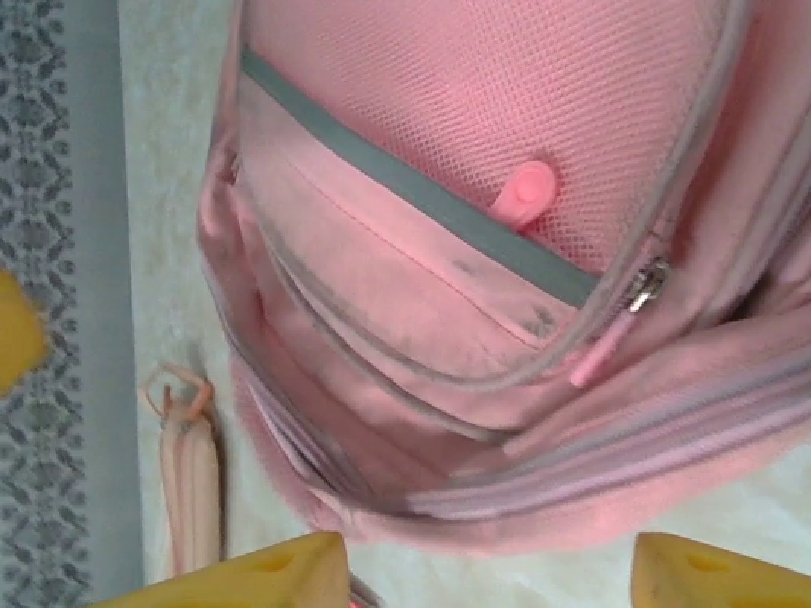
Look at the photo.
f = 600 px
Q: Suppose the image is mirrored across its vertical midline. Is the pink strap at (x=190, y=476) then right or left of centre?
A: right
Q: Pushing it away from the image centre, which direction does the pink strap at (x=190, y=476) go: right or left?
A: left
